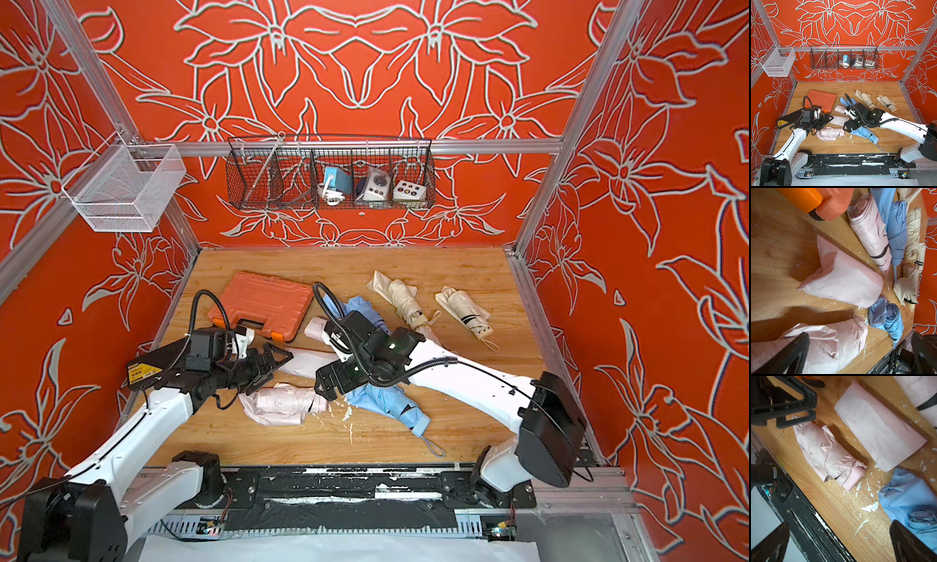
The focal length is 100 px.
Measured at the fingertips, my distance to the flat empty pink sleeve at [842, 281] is 0.070 m.
